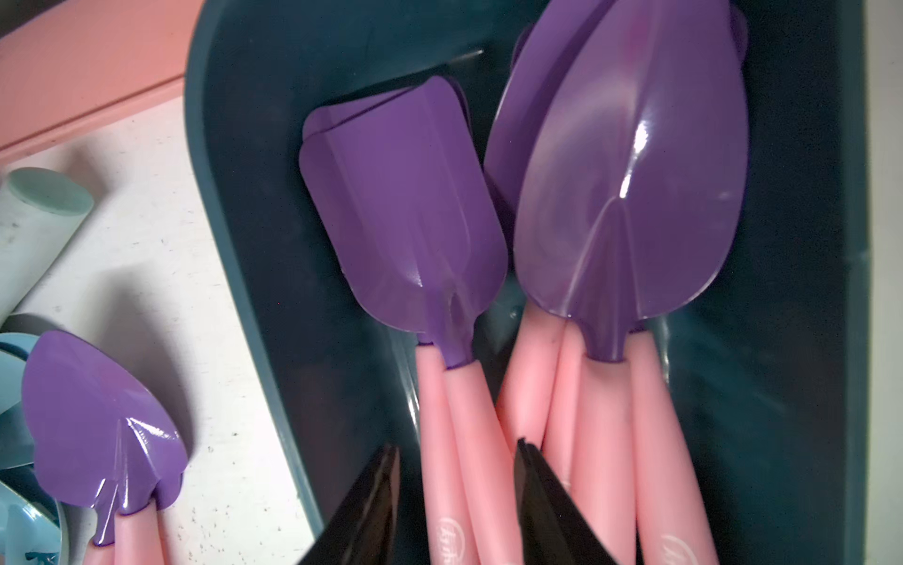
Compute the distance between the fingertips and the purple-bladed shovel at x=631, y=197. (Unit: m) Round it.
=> 0.09 meters.
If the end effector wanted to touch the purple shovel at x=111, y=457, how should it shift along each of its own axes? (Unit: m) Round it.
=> 0.19 meters to the left, 0.07 meters down, 0.05 meters forward.
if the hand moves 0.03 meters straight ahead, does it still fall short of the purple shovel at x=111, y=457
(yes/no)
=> Yes.
